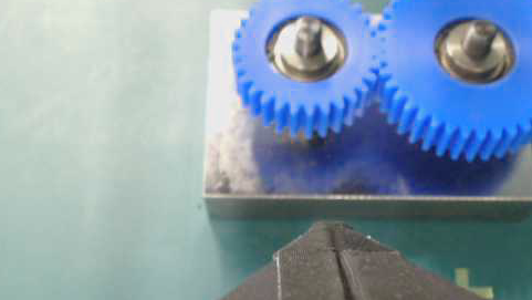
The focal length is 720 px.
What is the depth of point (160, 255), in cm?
33.5
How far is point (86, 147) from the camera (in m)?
0.36
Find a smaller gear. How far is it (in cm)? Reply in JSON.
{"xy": [304, 48], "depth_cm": 29.1}
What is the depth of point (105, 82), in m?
0.37
